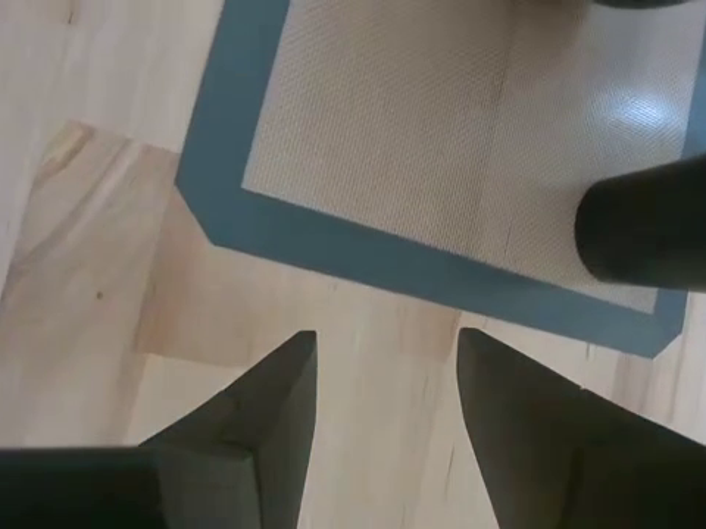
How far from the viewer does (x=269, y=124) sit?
20.0cm

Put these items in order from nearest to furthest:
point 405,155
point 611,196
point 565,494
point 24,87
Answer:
point 565,494 → point 24,87 → point 405,155 → point 611,196

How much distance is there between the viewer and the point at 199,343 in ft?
0.622

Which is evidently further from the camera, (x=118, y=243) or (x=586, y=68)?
(x=586, y=68)

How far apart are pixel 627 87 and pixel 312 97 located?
188 mm

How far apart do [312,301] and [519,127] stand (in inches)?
5.51

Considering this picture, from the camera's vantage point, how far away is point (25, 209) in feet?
0.552

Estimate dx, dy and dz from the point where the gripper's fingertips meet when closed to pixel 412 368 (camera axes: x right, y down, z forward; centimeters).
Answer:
(1.9, 2.9, 11.5)

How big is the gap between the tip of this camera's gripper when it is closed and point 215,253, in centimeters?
10.7

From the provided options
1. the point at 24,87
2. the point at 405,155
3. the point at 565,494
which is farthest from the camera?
the point at 405,155

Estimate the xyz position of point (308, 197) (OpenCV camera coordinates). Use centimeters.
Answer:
(-1.9, -2.9, 20.5)

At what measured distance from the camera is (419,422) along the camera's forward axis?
225mm

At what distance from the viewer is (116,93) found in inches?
7.05

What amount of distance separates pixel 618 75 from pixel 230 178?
226 millimetres

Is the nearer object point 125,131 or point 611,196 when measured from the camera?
point 125,131

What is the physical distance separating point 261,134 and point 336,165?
3.5cm

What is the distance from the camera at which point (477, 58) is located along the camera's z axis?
237 mm

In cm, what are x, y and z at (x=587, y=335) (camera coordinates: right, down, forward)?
(12.8, 3.9, 26.2)

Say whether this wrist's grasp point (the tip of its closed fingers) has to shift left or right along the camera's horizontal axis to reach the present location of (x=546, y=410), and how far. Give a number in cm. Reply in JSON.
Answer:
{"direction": "right", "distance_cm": 1.9}

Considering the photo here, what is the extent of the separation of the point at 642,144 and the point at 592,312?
0.103 meters

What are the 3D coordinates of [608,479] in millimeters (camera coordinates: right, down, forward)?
(30, 25, 56)

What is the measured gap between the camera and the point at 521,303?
246mm

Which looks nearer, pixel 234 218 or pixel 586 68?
pixel 234 218

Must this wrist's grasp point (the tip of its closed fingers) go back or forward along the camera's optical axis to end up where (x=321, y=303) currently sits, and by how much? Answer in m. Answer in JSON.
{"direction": "forward", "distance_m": 0.099}

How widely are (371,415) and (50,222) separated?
0.496ft

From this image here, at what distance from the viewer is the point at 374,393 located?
21.7cm

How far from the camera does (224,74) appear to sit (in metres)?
0.193
